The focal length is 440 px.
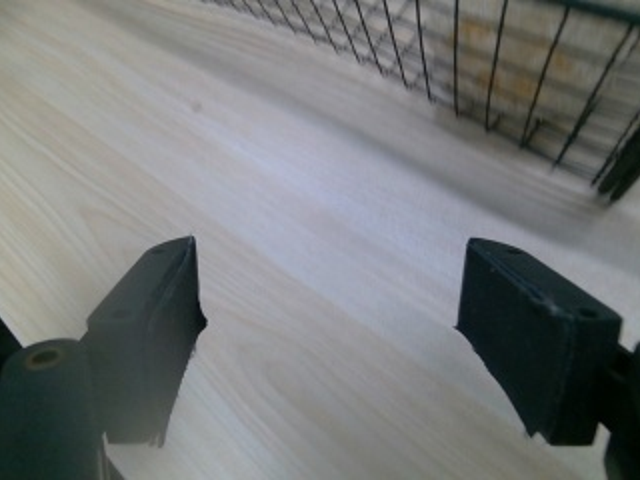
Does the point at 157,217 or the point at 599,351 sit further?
the point at 157,217

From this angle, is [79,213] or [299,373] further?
[79,213]

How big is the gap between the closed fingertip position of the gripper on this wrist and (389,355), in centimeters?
6.2

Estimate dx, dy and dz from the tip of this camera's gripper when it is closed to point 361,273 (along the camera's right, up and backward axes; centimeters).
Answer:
(1.4, -0.4, -5.8)

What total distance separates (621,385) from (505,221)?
3.90 inches

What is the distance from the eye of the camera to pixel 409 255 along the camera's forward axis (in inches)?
6.59

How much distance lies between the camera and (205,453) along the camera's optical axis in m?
0.17

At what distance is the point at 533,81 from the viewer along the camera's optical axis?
0.17m

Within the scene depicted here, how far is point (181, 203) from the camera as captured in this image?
0.20 meters

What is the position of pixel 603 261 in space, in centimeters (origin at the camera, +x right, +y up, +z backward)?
(9.3, -0.7, -14.9)

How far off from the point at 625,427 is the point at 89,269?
0.709 feet

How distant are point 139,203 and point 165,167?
0.074 ft

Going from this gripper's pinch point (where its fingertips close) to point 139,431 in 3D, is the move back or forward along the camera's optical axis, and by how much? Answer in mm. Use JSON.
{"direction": "back", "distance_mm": 41}

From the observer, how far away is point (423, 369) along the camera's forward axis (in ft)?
0.51

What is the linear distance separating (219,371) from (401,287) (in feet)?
0.27

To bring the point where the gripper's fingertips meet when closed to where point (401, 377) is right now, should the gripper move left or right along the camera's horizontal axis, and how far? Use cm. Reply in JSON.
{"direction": "right", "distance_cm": 2.7}

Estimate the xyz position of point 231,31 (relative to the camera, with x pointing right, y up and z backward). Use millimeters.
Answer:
(-48, 112, -229)

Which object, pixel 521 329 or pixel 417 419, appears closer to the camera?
pixel 521 329

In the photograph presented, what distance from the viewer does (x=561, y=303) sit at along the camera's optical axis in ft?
0.24

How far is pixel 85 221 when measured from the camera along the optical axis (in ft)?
0.72

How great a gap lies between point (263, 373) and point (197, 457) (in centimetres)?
4.2

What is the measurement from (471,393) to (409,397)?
2.0 centimetres

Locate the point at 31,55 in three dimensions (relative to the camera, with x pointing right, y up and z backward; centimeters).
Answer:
(-19.5, 12.5, -27.8)

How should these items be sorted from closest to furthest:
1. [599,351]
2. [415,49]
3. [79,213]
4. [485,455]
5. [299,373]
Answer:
1. [599,351]
2. [485,455]
3. [299,373]
4. [415,49]
5. [79,213]

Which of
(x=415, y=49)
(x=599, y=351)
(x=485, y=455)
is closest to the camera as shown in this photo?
(x=599, y=351)

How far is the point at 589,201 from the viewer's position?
155mm

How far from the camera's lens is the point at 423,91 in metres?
0.18
